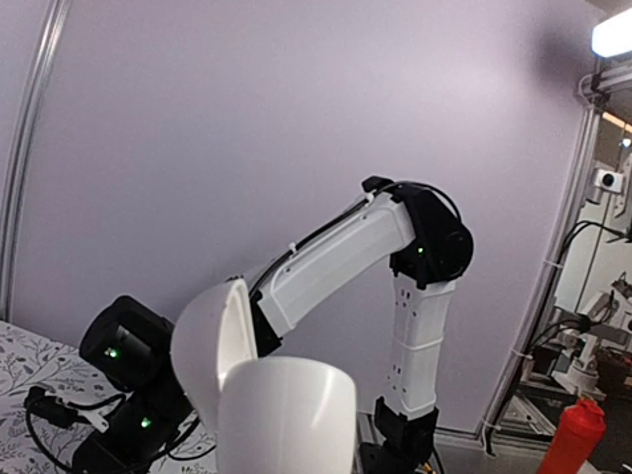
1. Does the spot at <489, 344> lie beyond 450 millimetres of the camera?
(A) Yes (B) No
A
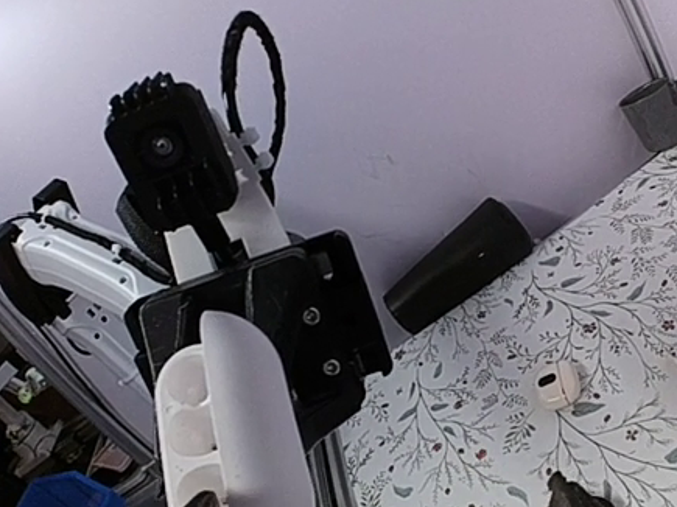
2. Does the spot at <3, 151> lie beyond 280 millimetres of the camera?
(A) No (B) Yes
B
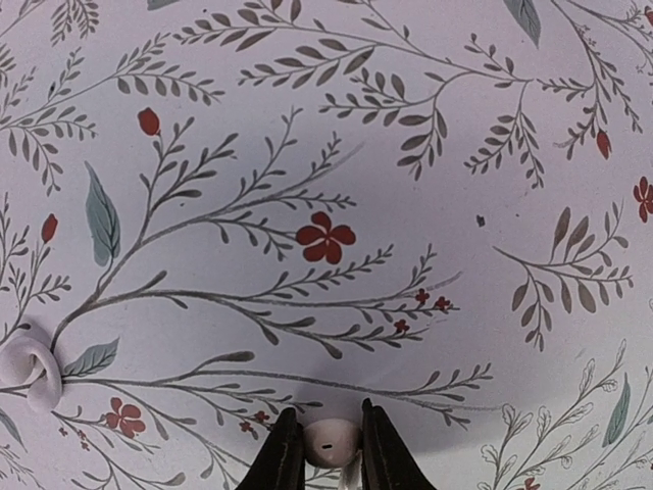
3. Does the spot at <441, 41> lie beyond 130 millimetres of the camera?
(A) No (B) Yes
A
